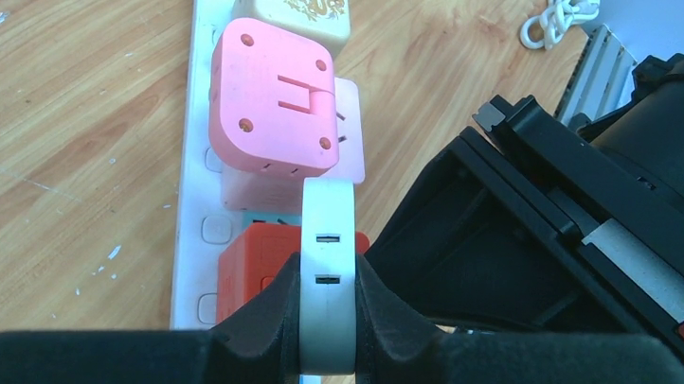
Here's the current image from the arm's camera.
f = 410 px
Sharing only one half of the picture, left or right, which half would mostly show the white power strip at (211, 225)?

left

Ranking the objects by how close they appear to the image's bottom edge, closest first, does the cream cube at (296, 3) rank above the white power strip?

no

